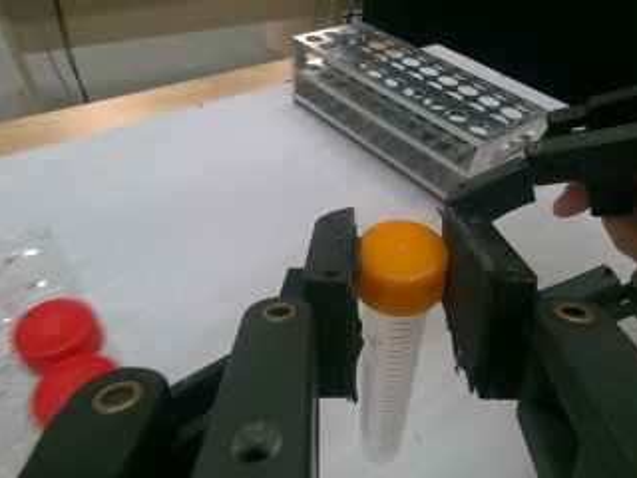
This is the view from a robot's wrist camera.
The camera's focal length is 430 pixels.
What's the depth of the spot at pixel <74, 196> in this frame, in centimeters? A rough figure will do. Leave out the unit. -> 36
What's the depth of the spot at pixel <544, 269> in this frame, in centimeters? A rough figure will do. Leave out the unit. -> 32
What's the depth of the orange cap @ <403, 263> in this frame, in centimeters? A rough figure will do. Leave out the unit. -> 10
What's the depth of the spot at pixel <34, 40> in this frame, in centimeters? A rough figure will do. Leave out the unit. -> 133
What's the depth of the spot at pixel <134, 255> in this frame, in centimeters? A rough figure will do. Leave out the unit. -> 32
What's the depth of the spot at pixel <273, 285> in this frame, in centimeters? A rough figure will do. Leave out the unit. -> 30
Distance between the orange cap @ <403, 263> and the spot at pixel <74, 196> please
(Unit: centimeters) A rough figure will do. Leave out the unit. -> 34
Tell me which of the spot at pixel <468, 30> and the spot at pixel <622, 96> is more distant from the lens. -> spot at pixel <468, 30>
